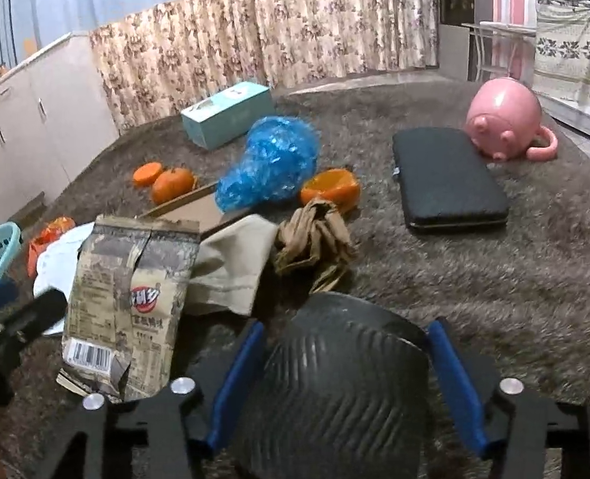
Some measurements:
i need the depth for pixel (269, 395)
Roughly 101 mm
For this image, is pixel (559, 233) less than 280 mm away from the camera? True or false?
True
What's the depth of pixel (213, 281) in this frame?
Roughly 195 mm
